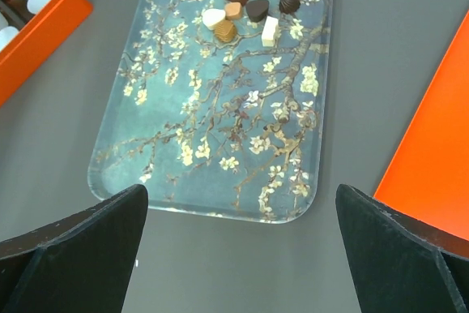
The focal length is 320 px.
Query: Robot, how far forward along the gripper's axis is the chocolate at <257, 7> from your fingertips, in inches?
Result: 14.0
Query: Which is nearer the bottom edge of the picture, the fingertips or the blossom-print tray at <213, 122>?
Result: the fingertips
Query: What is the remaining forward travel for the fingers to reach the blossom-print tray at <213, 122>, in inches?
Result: 8.5
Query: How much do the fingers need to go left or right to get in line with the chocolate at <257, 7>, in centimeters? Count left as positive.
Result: -1.7
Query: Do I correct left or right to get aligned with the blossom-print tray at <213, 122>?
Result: left
